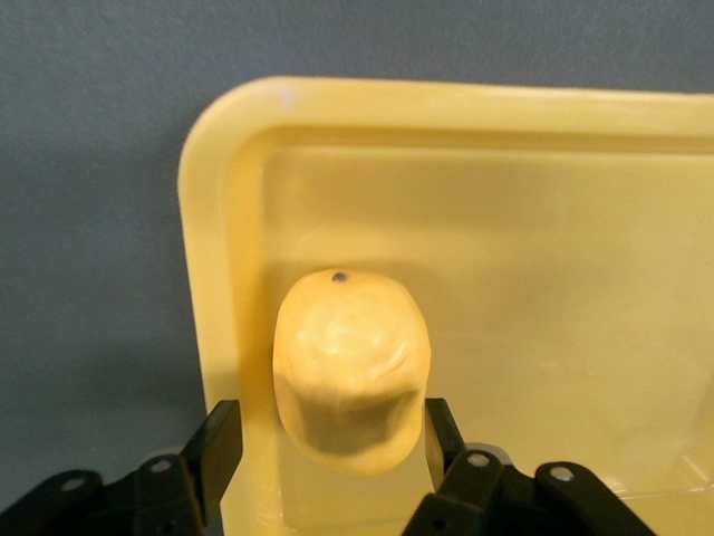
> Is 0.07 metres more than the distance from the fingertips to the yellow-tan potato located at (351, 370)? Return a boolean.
true
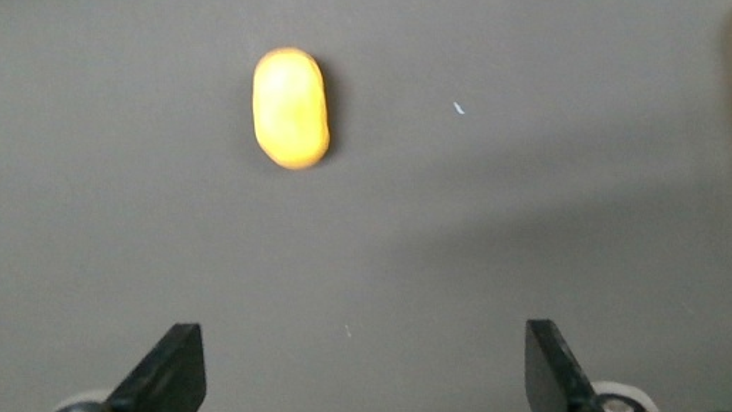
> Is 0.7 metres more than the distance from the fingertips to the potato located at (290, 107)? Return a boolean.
true
